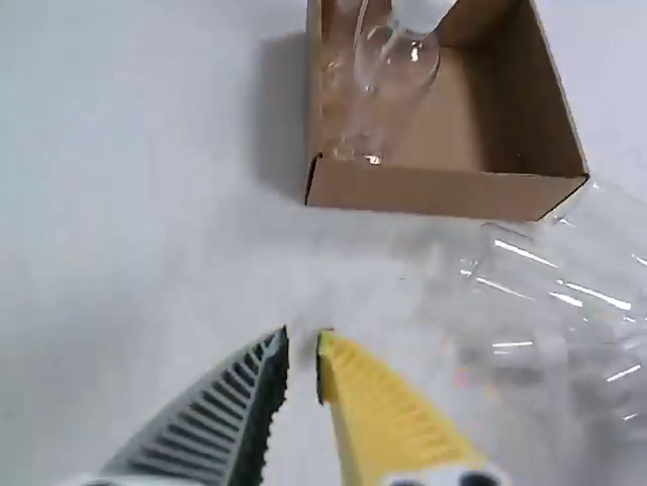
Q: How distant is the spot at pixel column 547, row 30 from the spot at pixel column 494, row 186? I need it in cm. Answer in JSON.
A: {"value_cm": 21.1}
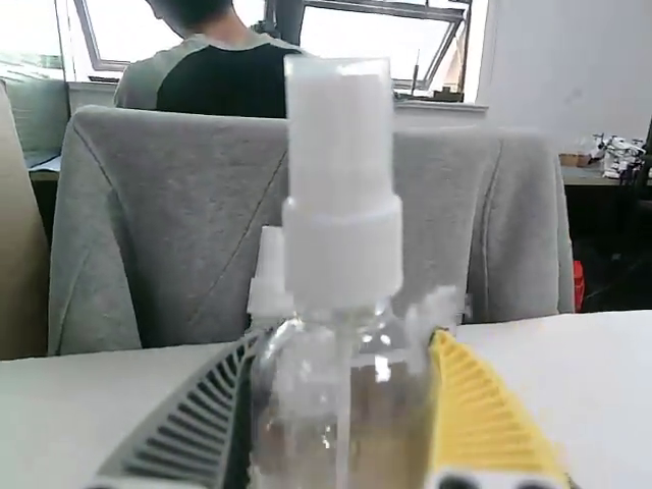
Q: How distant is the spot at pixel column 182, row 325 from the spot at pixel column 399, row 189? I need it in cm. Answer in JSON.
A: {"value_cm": 22.9}
